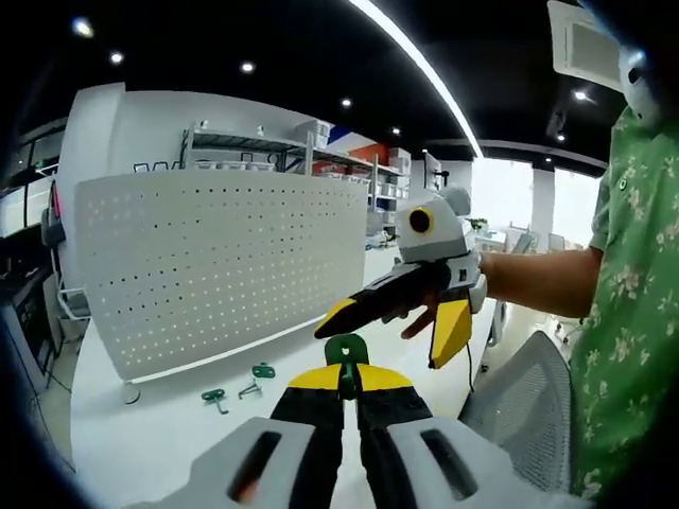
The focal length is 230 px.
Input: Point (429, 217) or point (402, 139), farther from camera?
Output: Point (402, 139).
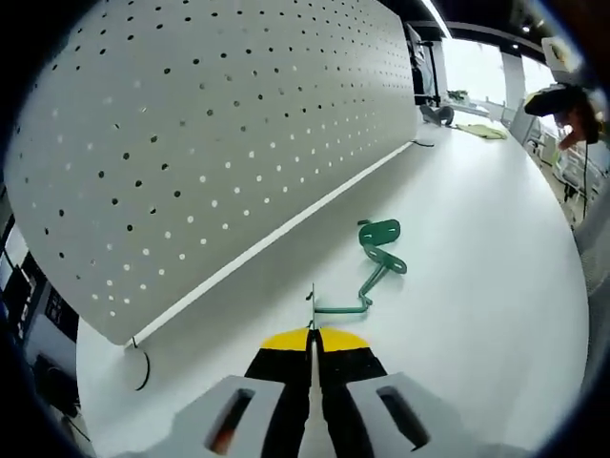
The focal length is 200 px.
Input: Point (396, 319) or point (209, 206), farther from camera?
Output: Point (209, 206).
